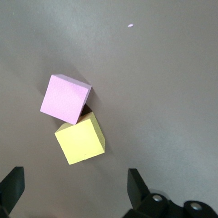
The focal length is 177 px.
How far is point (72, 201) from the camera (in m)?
0.37
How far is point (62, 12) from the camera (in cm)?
30.1
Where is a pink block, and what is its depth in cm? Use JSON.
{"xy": [65, 98], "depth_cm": 26.6}
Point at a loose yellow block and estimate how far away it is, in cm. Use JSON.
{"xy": [80, 144], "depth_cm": 28.1}
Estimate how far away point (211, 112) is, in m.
0.31
